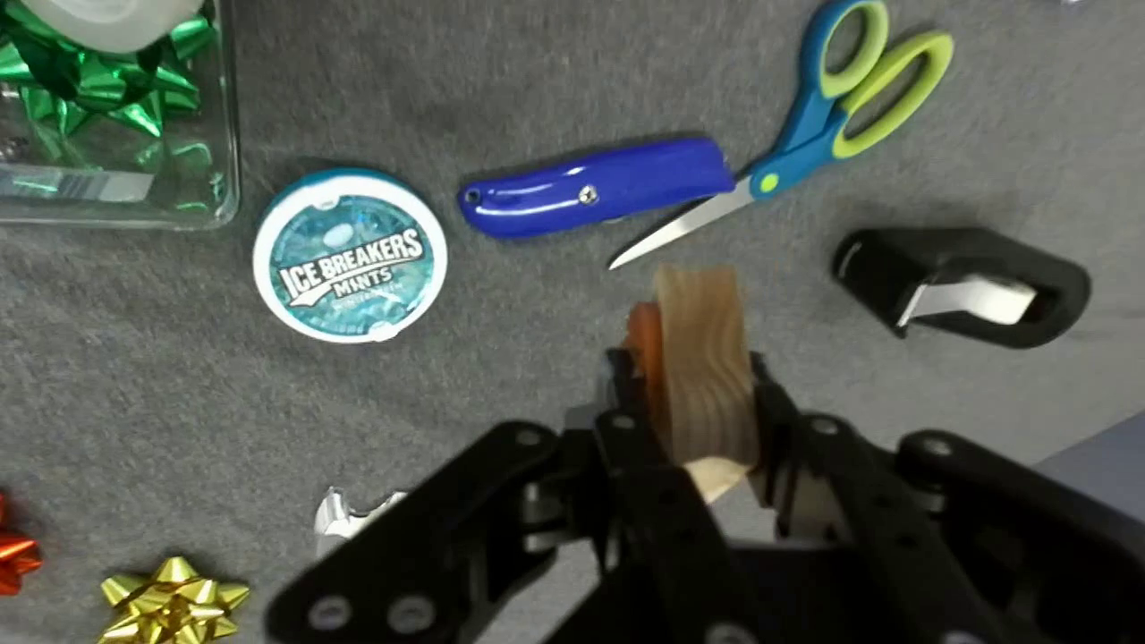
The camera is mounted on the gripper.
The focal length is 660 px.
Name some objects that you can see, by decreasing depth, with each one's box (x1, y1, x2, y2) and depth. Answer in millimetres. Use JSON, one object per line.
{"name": "silver metal object", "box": [897, 275, 1038, 327], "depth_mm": 381}
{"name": "black tape dispenser", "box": [833, 228, 1091, 349], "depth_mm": 377}
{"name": "silver metal object", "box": [608, 178, 753, 270], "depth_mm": 344}
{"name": "scissors", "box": [609, 0, 954, 269], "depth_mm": 342}
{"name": "blue utility knife", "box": [458, 137, 735, 238], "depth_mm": 309}
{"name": "round mint container", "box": [253, 170, 447, 343], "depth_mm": 273}
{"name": "clear plastic container", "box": [0, 0, 240, 230], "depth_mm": 223}
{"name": "green gift bow", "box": [0, 0, 216, 138], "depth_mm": 203}

